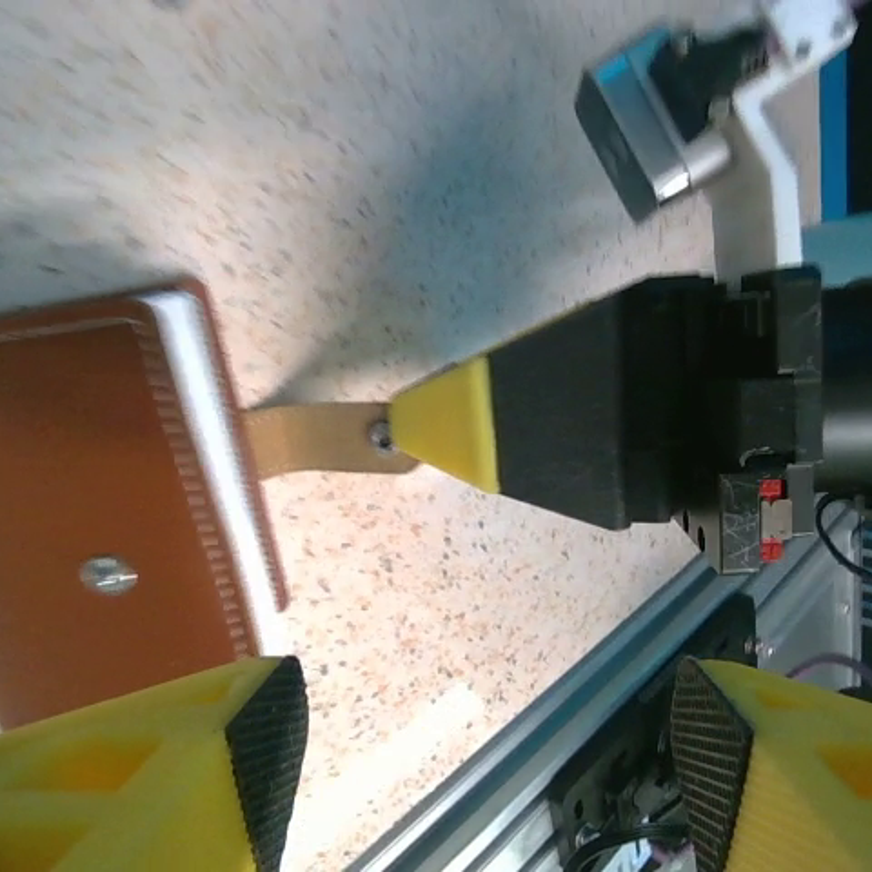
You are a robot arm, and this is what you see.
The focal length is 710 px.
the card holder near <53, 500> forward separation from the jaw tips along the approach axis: 5.4 cm
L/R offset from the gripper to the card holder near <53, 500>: Left: 9.0 cm
